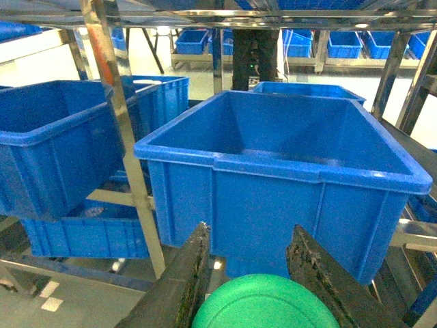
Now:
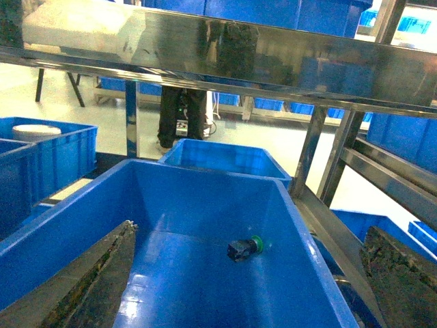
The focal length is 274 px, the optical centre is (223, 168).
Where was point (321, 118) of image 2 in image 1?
[401, 47]
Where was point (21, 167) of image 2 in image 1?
[149, 101]
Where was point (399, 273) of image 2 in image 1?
on the gripper
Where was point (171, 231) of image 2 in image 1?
[258, 148]
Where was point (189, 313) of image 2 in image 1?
hidden
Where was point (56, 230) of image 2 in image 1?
[193, 123]
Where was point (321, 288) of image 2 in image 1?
[385, 143]
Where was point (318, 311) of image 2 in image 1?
[383, 160]
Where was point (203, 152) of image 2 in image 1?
[281, 93]
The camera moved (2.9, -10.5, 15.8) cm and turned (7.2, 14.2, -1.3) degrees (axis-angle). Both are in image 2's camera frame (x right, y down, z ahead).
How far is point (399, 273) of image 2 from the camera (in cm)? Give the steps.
Match in image 1: it moves with the camera, so can't triangulate
Depth ≈ 8.0 cm
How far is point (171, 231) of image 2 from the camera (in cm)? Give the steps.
Match in image 1: (258, 148)
Lens distortion: small
Corrected for the turn = (258, 148) rotated by (-7.2, -14.2, 1.3) degrees = (190, 183)
Disparity in y = 183 − 231 = -48 px
Pixels from centre = 183 − 168 = 15 px
Depth = (focal length × move down − pixels from centre × move ahead) ÷ disparity = (274 × (-10.5) − 15 × 15.8) ÷ (-48) = (-2877 − 237) ÷ (-48) = -3114 ÷ (-48) = 64.9 cm
